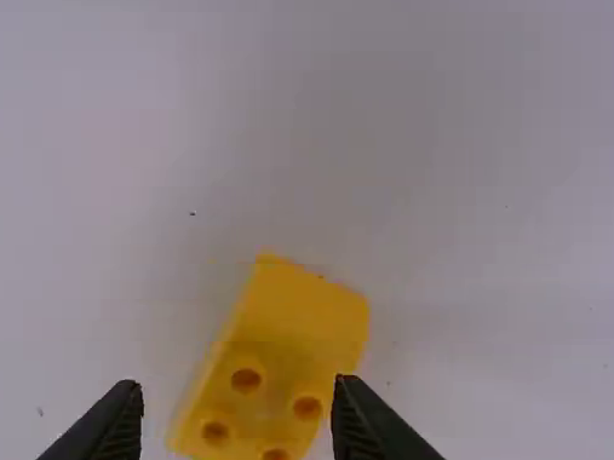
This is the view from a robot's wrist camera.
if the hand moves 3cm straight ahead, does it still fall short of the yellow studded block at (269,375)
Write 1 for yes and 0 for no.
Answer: 0
